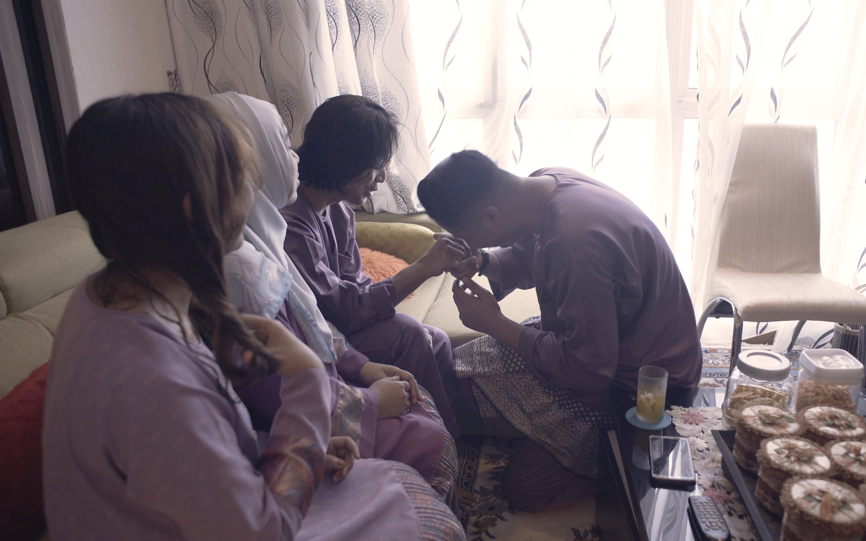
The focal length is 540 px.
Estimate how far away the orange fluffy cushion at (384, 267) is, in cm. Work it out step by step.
Opposite edges: (359, 249), (409, 265)
Physical span ≈ 22.5 cm
Span in pixels = √((409 − 359)² + (265 − 249)²) = 52 px
Depth = focal length × physical span ÷ span in pixels = 540 × 22.5 ÷ 52 = 233.7 cm
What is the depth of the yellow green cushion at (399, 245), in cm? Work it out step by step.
Opposite edges: (355, 222), (431, 245)
Physical span ≈ 37.4 cm
Span in pixels = √((431 − 355)² + (245 − 222)²) = 79 px
Depth = focal length × physical span ÷ span in pixels = 540 × 37.4 ÷ 79 = 255.6 cm
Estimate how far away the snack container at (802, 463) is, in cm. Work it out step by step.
Opposite edges: (780, 436), (780, 515)
Physical span ≈ 13.3 cm
Span in pixels = 515 − 436 = 79 px
Depth = focal length × physical span ÷ span in pixels = 540 × 13.3 ÷ 79 = 90.9 cm
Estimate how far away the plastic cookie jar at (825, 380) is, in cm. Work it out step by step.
Opposite edges: (798, 379), (863, 379)
Physical span ≈ 12.8 cm
Span in pixels = 863 − 798 = 65 px
Depth = focal length × physical span ÷ span in pixels = 540 × 12.8 ÷ 65 = 106.3 cm
